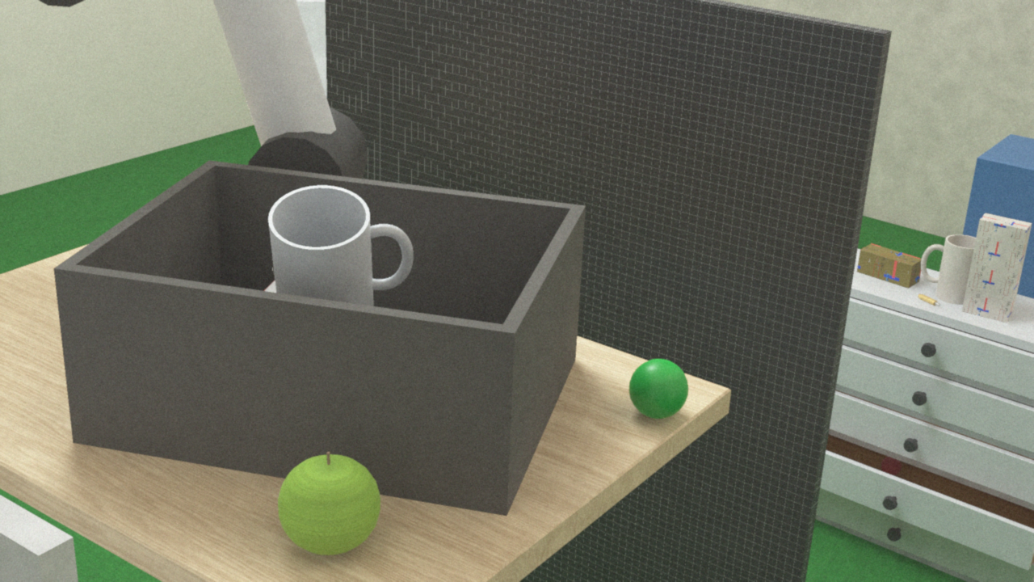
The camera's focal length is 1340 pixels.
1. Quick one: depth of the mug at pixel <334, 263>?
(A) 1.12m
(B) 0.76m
A
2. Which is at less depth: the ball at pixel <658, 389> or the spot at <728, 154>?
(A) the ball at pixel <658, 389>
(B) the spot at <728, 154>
A
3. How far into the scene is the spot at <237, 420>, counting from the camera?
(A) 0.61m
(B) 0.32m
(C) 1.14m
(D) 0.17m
C
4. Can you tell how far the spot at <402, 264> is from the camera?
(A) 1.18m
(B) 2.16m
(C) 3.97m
A
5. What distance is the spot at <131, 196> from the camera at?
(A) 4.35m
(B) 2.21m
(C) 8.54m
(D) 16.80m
A
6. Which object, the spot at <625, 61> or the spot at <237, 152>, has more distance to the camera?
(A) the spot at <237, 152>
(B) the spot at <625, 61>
A
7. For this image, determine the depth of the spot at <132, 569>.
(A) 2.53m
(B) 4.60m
A
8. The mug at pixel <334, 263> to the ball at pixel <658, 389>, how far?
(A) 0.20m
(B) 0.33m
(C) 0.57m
B
